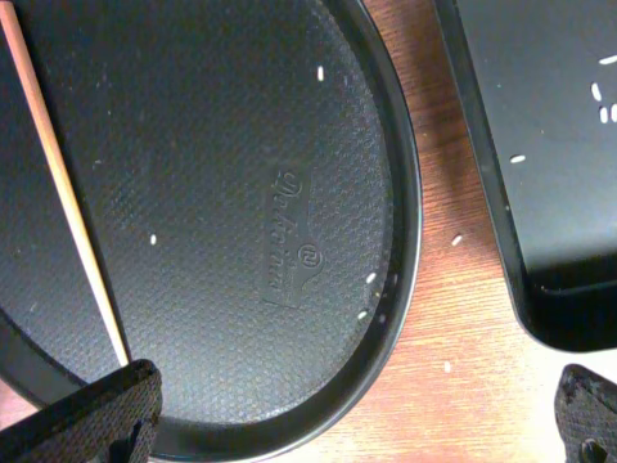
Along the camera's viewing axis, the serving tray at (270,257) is ten inches out.
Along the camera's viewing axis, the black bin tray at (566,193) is eight inches out.
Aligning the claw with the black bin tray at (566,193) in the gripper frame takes four inches to the right and zero inches up.
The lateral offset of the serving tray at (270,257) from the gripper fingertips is two inches to the left.
